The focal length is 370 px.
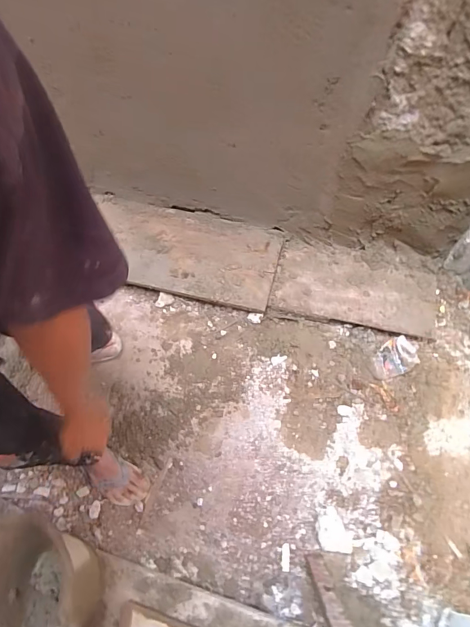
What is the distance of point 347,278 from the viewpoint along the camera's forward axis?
121.3 cm

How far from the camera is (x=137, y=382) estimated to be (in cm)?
115.1

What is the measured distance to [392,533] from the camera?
0.93 meters

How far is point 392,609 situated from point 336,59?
1.24m

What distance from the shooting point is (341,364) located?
1.14 m

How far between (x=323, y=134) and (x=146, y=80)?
1.552 ft

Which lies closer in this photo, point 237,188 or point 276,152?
point 276,152

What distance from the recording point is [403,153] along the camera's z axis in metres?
0.94

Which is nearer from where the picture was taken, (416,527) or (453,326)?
(416,527)

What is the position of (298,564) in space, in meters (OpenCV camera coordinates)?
(0.158, 0.625, 0.909)

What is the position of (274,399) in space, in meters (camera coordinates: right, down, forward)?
(0.118, 0.259, 1.104)

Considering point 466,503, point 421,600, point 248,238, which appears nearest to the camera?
point 421,600

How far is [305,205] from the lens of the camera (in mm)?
1165

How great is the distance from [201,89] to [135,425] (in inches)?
36.87

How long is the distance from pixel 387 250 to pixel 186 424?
0.85 m

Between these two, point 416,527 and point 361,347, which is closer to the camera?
point 416,527

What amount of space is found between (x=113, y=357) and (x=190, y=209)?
1.899 feet

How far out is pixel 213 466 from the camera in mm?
1026

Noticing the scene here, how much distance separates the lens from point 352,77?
0.83 meters

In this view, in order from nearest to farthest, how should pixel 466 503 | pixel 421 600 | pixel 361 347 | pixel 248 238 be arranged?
pixel 421 600
pixel 466 503
pixel 361 347
pixel 248 238

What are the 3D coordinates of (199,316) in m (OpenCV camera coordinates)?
(-0.119, 0.011, 1.227)

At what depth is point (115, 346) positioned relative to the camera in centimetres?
117.4

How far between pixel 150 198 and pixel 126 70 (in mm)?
437
